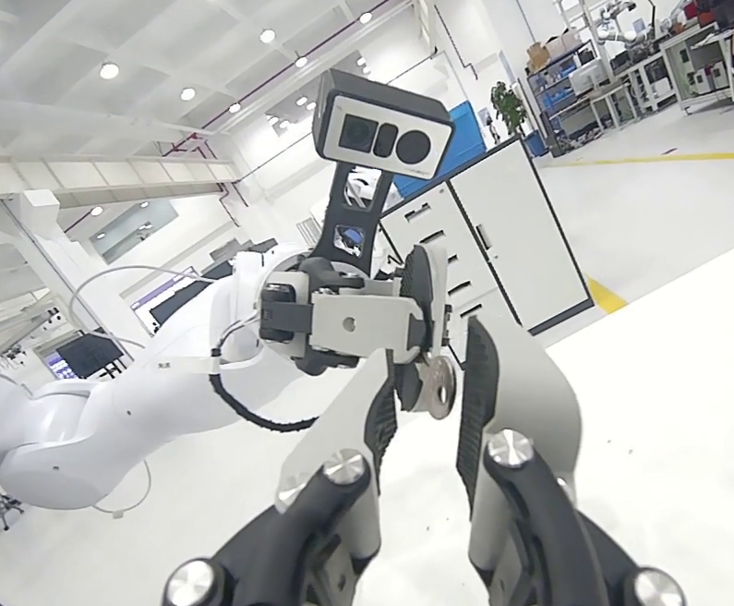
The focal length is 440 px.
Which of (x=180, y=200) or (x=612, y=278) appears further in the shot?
(x=180, y=200)

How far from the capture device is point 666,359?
0.379 meters

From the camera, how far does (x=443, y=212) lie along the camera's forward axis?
2.068m

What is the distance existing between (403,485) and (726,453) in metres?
0.309

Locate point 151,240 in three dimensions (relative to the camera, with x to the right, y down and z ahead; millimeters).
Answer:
(-2853, -836, 6099)

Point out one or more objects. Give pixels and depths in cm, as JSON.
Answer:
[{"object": "key", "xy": [440, 384], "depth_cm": 21.0}]

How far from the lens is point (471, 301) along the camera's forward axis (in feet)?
7.063

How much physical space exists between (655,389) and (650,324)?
11.6 cm

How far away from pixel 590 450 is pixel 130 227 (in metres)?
6.807

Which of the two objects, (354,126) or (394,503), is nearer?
(354,126)

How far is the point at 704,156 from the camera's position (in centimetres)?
314.8

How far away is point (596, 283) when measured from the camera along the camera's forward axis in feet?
7.801

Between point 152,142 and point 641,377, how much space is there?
701.1cm

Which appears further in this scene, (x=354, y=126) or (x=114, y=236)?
(x=114, y=236)

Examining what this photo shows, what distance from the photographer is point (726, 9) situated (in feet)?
11.796

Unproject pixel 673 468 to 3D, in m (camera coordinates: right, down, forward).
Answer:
(0.214, 0.114, 0.274)

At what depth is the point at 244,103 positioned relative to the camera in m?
6.304

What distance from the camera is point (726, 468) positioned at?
0.250m
